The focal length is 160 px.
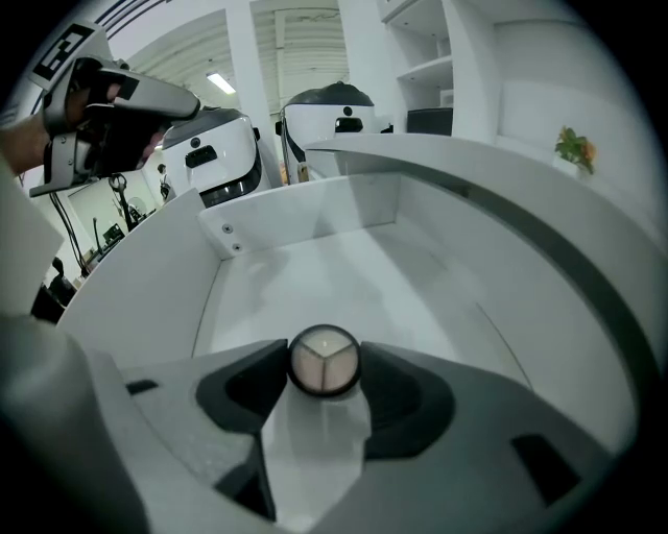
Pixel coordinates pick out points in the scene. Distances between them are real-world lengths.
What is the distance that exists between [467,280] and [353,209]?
0.552 ft

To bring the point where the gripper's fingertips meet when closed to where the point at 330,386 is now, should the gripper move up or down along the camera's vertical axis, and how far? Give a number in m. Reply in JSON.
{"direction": "down", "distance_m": 0.020}

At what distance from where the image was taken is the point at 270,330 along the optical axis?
0.133 m

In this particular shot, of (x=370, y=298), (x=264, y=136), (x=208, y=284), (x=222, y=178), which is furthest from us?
(x=264, y=136)

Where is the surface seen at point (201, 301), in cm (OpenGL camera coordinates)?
(-14.7, -4.2, -15.4)

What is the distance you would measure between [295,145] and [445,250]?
97.7cm

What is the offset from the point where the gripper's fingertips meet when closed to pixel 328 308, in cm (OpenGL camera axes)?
(0.8, 1.3, -3.9)

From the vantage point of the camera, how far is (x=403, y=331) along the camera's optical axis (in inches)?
4.73

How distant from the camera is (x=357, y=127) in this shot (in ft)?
2.262

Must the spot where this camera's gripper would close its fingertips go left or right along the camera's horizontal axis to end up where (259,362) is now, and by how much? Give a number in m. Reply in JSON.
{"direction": "left", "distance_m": 0.027}

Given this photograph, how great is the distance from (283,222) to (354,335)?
16.5 cm

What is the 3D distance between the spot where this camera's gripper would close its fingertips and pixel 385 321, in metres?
0.062

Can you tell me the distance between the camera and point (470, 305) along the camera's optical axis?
124 millimetres

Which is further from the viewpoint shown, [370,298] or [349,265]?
[349,265]

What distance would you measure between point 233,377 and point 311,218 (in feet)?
0.644

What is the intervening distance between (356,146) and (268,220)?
0.139 metres

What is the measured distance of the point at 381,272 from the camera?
17.1 cm

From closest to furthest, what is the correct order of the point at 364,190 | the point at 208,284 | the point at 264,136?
the point at 208,284, the point at 364,190, the point at 264,136

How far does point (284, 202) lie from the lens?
0.190 m

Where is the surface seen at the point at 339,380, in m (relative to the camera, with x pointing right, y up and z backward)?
(0.008, -0.072, -0.086)

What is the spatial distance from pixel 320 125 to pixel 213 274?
883 millimetres

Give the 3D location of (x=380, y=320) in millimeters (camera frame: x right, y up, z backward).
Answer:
(47, -48, -130)

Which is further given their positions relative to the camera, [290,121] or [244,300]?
[290,121]

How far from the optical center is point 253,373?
0.206ft

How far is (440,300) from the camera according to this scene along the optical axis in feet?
0.441

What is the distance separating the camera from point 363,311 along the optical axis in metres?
0.139

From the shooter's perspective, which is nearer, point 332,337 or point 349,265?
point 332,337
